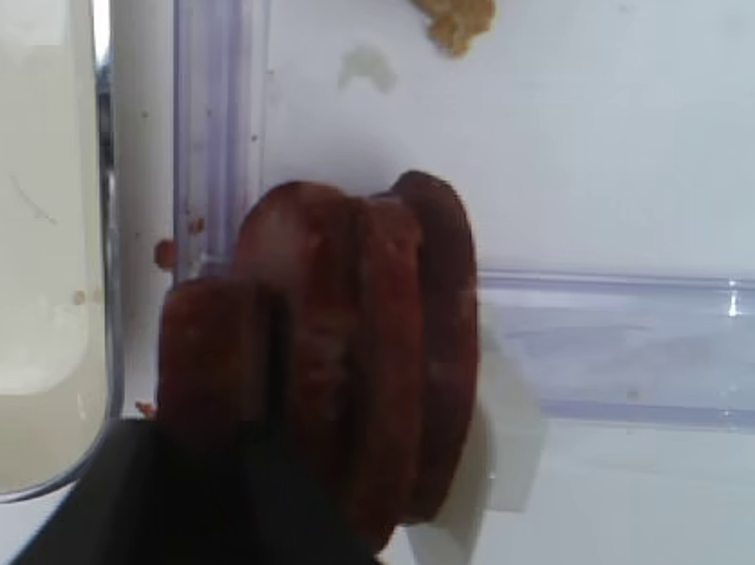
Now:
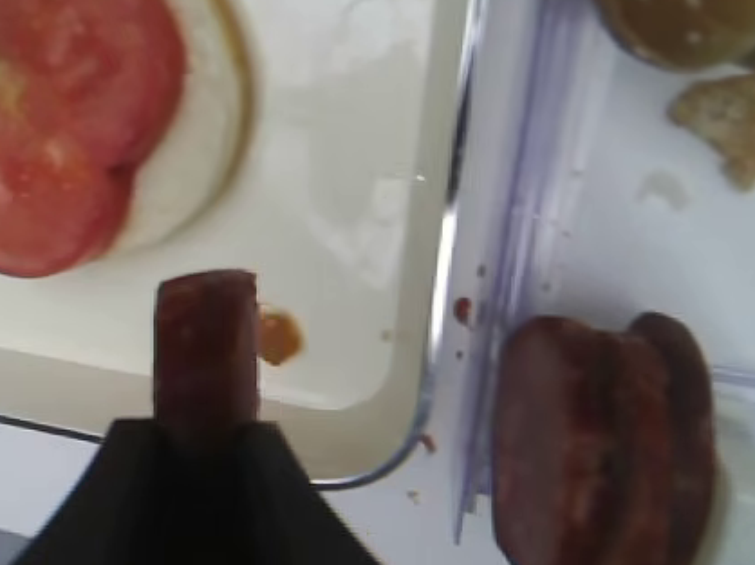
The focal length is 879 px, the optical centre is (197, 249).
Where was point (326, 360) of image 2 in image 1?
[13, 336]
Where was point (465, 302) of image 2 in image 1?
[165, 244]
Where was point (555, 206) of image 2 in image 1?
[250, 112]
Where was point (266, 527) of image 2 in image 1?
on the gripper
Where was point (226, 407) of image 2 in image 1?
moved
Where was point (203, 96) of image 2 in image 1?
out of view
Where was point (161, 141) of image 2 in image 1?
out of view
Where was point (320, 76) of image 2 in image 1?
out of view
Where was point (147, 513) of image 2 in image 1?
on the gripper
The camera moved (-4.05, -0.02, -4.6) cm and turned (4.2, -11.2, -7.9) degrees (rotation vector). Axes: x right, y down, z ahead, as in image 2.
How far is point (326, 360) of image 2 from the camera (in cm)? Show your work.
Match in image 1: (13, 336)
Lens distortion: small
Without the rotation = (13, 336) rotated by (-4.2, 11.2, 7.9) degrees = (172, 385)
Disparity in x = 172 - 326 = -154 px
Pixels from centre = 172 - 197 = -25 px
Depth = (focal length × move right - pixels from centre × move ahead) / disparity = (879 × (-4.05) - (-25) × (-4.6)) / (-154) = (-3559.95 - 115) / (-154) = -3674.95 / (-154) = 23.9 cm
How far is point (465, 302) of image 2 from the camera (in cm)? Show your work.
Match in image 1: (165, 244)
Lens distortion: small
Without the rotation = (165, 244) rotated by (-4.2, 11.2, 7.9) degrees = (334, 316)
Disparity in x = 334 - 465 = -131 px
Pixels from centre = 334 - 197 = 137 px
Depth = (focal length × move right - pixels from centre × move ahead) / disparity = (879 × (-4.05) - 137 × (-4.6)) / (-131) = (-3559.95 - (-630.2)) / (-131) = -2929.75 / (-131) = 22.4 cm
